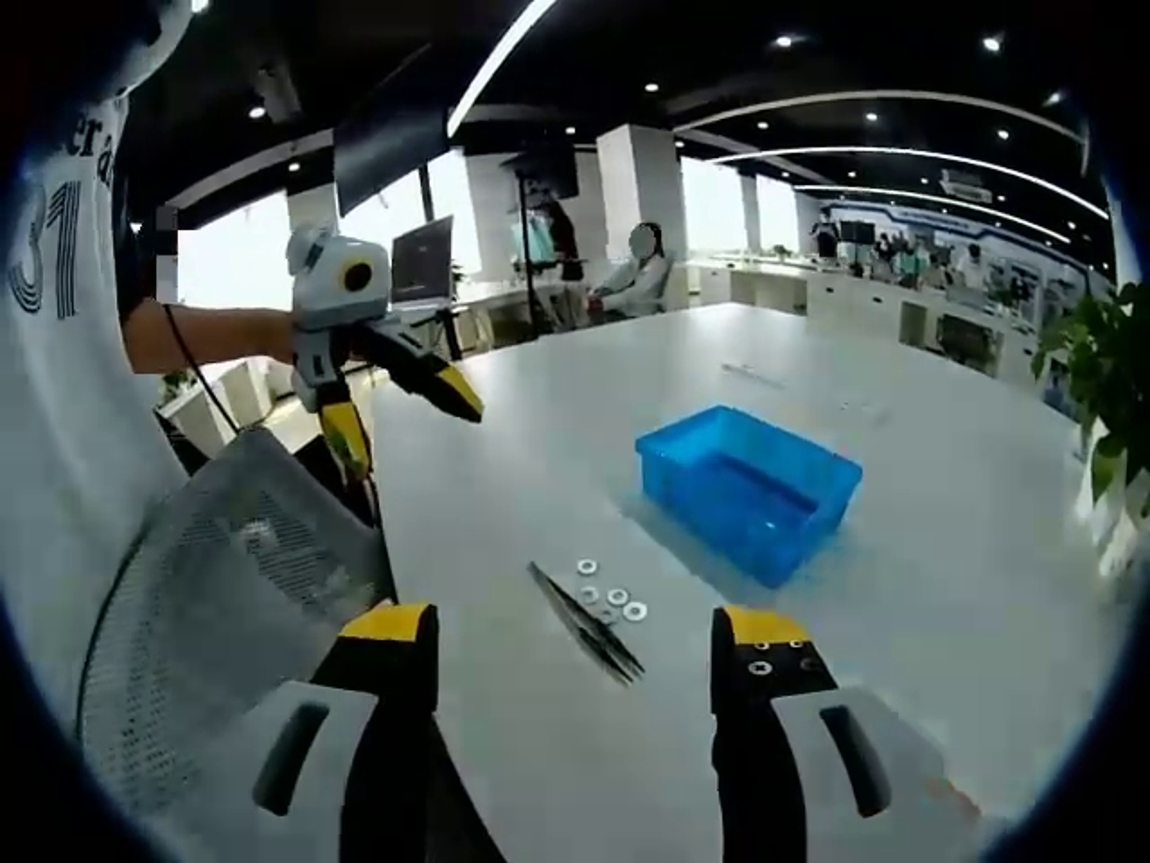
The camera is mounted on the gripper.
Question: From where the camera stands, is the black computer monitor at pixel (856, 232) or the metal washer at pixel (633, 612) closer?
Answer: the metal washer

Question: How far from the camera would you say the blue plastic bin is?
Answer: 0.314 m

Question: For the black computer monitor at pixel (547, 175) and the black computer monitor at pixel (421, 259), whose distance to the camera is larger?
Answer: the black computer monitor at pixel (547, 175)

